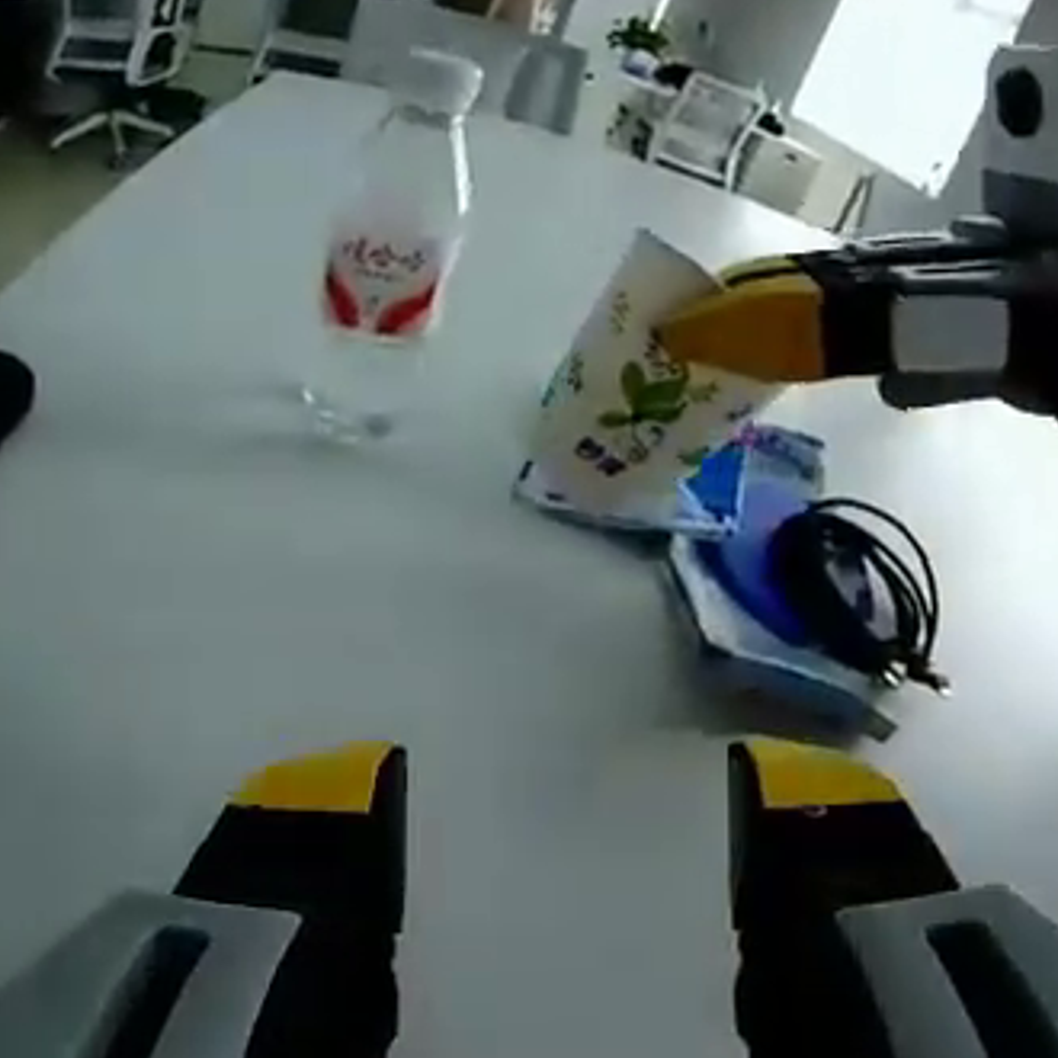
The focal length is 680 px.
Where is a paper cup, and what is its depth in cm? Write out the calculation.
Location: (629, 418)
Edge pixels: (575, 345), (725, 438)
Span in pixels = √((725 − 575)² + (438 − 345)²) = 176 px
Physical span ≈ 5.5 cm
Distance = focal length × physical span / span in pixels = 680 × 5.5 / 176 = 21.2 cm
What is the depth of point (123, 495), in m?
0.228
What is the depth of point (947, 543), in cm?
43.0
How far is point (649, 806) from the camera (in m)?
0.211
